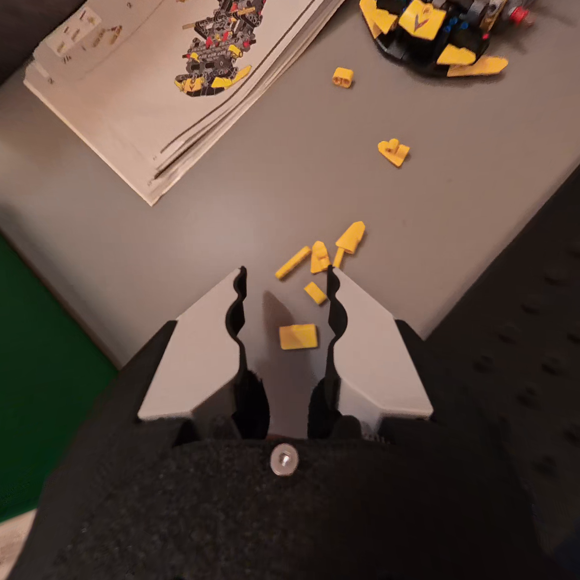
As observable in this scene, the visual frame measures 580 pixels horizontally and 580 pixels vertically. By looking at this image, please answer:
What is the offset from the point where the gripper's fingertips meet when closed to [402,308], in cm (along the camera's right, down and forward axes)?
(7.6, 2.7, 1.3)

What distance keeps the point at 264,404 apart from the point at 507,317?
15.8cm

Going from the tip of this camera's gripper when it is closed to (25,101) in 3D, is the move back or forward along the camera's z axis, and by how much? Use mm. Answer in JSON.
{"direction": "forward", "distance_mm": 71}

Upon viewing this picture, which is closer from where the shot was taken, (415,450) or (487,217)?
(415,450)

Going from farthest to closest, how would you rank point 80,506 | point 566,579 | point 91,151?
point 91,151 → point 566,579 → point 80,506

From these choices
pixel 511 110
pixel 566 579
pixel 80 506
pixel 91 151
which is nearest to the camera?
pixel 80 506

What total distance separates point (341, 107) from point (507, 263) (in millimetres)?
164

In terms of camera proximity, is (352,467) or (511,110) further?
(511,110)

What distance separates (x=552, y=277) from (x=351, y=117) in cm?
17.1

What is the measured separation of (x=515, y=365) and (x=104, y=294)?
276 mm

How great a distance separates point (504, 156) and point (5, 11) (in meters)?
0.42

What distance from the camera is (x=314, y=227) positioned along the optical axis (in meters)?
0.18

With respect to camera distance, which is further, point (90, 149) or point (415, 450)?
point (90, 149)

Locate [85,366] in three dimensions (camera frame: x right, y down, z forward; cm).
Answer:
(-13.2, 5.0, 15.7)

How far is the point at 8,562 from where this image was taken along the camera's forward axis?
0.11 m

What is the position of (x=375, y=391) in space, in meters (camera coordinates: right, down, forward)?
(0.023, 0.028, 0.067)

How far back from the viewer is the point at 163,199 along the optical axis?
0.20 meters

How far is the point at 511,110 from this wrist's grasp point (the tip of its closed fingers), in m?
0.20

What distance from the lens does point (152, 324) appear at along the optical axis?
0.18 m

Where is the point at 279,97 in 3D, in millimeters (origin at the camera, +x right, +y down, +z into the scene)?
(-8, -157, 199)

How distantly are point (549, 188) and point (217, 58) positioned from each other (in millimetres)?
272

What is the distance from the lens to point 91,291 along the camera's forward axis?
19.1 centimetres

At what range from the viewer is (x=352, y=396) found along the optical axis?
6.8cm

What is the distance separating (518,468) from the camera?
0.405 feet

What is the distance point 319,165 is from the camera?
0.19 metres

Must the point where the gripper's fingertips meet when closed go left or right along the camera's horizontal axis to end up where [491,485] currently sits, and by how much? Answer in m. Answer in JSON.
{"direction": "right", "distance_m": 0.041}

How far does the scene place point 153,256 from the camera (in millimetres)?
190
